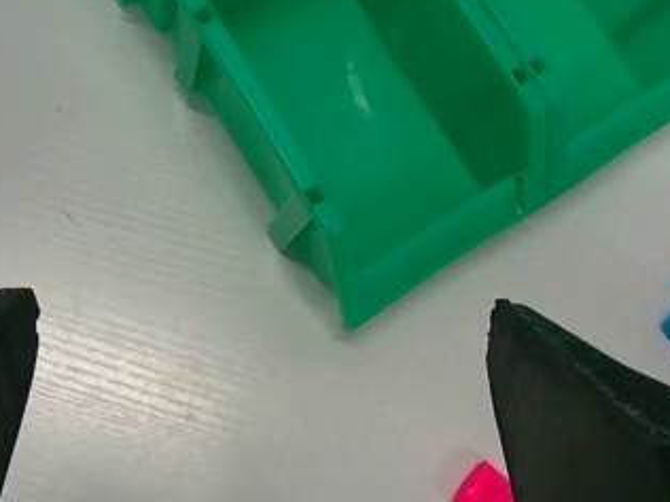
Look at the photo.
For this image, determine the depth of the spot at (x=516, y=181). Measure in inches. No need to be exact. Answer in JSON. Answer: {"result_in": 16}
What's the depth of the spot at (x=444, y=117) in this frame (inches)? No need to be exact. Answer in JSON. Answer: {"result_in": 17}
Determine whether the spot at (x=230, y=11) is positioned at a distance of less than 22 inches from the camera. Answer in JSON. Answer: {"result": true}
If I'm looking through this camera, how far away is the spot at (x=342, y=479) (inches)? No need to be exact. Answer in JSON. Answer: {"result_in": 15}
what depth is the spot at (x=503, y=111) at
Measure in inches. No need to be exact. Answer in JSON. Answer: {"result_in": 15}
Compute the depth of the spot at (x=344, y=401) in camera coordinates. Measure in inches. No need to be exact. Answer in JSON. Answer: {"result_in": 16}
